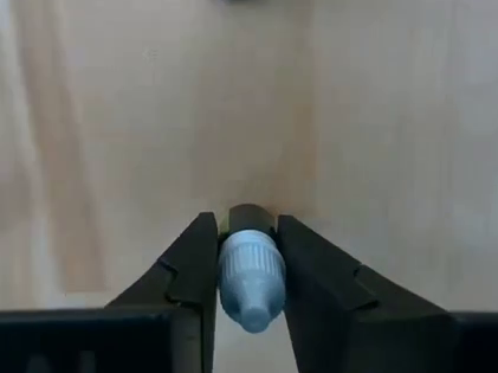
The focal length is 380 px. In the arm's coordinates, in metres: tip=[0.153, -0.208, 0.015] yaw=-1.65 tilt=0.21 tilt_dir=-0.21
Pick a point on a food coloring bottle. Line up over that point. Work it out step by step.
Food coloring bottle: pixel (251, 275)
Going straight down, the gripper lands at: (256, 236)
Offset right in the image ≈ -0.004 m
Offset up in the image ≈ 0.001 m
Image right, in the arm's axes = (cos(yaw), sin(yaw)) = (cos(-1.65), sin(-1.65)) = (-0.079, -0.997)
Image up, in the arm's axes = (-sin(yaw), cos(yaw)) = (0.997, -0.079)
Move = offset right × image right + offset up × image up = -0.004 × (-0.079, -0.997) + 0.001 × (0.997, -0.079) = (0.001, 0.004) m
New position = tip + move = (0.153, -0.208) + (0.001, 0.004) = (0.154, -0.204) m
Length of the move = √(0.001² + 0.004²) = 0.004 m
Lined up to begin with (within 0.02 m)? 0.004 < 0.02, so yes
